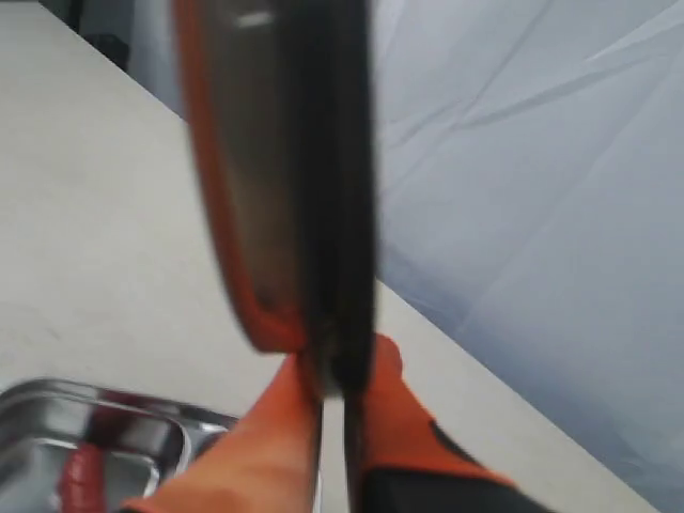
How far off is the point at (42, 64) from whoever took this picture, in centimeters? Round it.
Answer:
Around 70 cm.
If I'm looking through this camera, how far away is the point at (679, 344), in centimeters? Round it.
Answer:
Roughly 53 cm.
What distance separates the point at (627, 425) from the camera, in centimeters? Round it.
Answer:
Its depth is about 59 cm.
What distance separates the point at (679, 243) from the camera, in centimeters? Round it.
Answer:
Its depth is about 51 cm.
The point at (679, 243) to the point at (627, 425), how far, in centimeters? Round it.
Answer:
Somewhere around 22 cm.
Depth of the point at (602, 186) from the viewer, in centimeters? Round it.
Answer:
The depth is 53 cm.
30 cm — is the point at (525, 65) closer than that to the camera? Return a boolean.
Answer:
False
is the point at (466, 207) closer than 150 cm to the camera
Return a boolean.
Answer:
True
